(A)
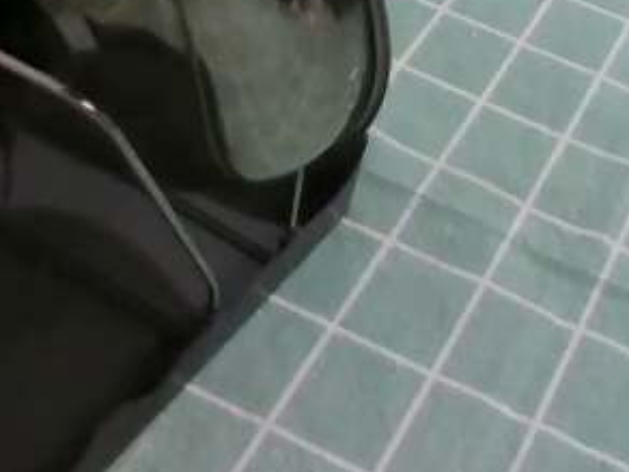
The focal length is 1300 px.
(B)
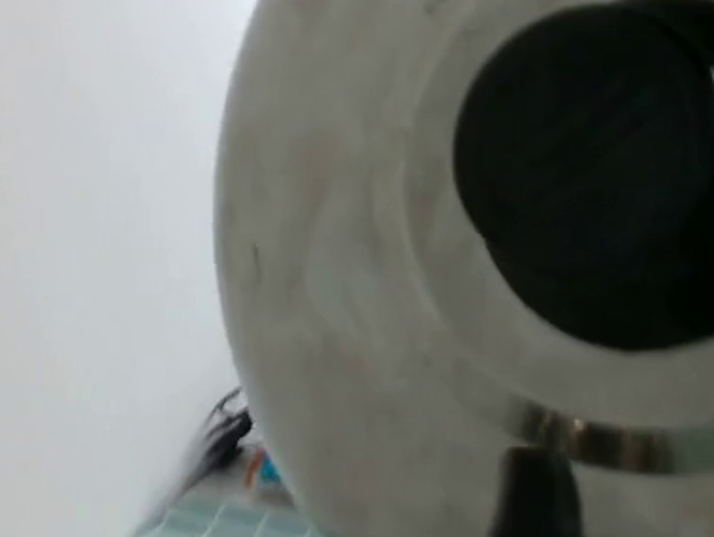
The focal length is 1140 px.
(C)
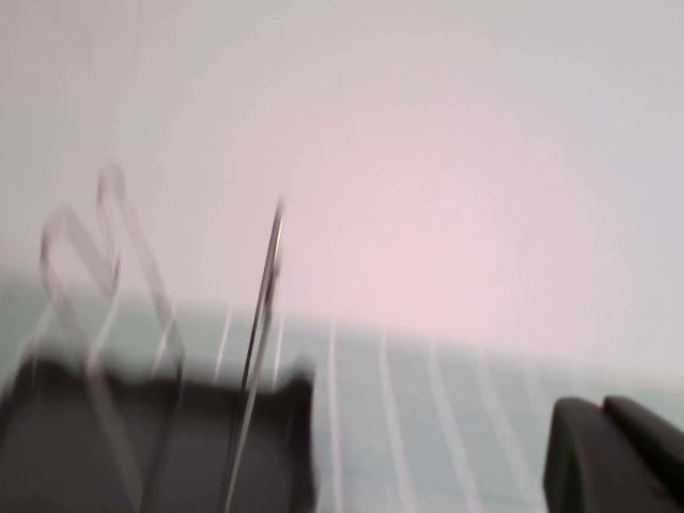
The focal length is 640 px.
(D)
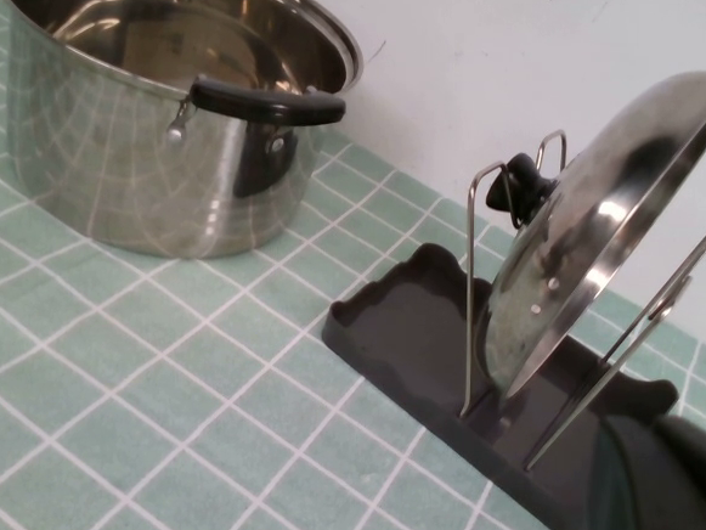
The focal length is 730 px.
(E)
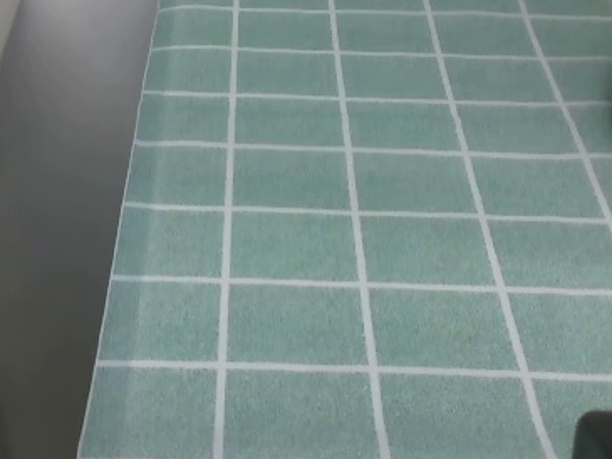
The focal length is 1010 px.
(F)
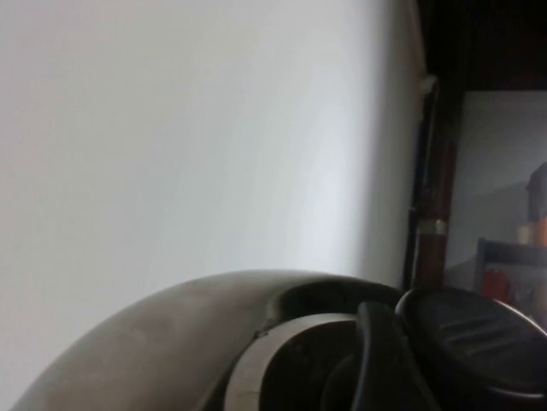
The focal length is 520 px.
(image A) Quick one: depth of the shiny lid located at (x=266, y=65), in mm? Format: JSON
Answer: {"value_mm": 339}
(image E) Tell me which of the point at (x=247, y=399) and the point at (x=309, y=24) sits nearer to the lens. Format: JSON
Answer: {"value": "point at (x=247, y=399)"}
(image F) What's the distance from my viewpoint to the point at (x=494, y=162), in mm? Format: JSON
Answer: {"value_mm": 1969}
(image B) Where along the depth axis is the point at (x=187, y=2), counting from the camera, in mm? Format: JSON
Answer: {"value_mm": 902}
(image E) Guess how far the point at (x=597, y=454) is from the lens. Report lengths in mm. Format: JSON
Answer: {"value_mm": 104}
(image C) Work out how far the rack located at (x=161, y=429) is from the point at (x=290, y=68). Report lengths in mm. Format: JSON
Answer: {"value_mm": 288}
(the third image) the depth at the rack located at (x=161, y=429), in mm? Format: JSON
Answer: {"value_mm": 441}
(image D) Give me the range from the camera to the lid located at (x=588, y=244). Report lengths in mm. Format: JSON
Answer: {"value_mm": 336}
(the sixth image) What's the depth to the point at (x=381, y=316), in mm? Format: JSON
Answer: {"value_mm": 103}
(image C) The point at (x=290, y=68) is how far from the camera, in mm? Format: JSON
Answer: {"value_mm": 509}
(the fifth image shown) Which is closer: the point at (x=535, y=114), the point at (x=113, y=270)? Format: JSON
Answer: {"value": "point at (x=113, y=270)"}
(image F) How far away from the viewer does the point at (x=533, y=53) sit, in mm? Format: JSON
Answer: {"value_mm": 1963}
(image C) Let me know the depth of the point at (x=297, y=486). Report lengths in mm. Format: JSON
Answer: {"value_mm": 418}
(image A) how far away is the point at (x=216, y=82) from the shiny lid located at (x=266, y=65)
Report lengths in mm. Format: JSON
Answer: {"value_mm": 14}
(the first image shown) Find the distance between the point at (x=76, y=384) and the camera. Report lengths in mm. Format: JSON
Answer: {"value_mm": 446}
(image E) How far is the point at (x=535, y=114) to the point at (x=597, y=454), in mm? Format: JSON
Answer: {"value_mm": 359}
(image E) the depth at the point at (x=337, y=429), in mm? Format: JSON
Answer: {"value_mm": 309}
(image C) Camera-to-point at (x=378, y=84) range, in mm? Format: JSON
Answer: {"value_mm": 517}
